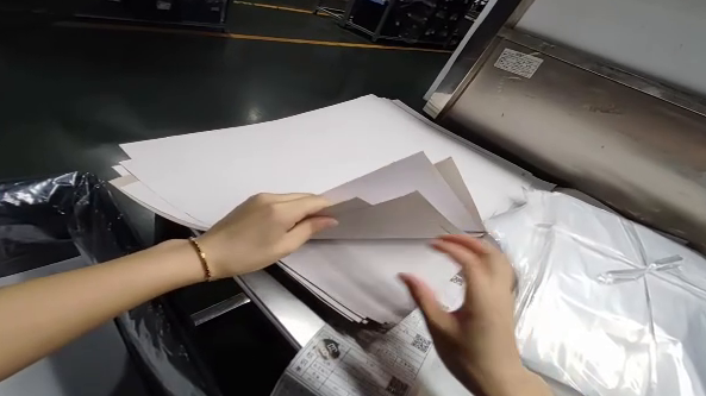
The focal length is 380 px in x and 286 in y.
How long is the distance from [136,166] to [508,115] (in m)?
0.600

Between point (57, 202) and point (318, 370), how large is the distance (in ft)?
1.480

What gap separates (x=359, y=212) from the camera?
0.277 metres

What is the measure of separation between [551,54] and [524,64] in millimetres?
41

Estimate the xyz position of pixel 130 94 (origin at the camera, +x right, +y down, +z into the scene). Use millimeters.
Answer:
(-1101, -684, 1772)

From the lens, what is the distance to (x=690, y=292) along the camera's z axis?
42.6 cm

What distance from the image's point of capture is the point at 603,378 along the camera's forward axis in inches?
13.40

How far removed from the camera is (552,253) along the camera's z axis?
1.380ft

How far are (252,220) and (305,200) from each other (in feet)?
0.133

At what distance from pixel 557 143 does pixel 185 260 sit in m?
0.639

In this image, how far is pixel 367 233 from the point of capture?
302mm

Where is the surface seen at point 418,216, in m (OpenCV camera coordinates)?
(0.051, 0.018, 0.298)

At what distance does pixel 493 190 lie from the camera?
0.559 meters

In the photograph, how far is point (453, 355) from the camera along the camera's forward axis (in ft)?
0.791

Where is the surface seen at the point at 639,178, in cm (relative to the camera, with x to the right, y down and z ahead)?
(44.3, -4.3, 60.3)

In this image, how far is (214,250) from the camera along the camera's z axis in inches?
9.20

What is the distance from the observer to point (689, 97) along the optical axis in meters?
0.520

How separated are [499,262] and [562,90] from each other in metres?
0.496
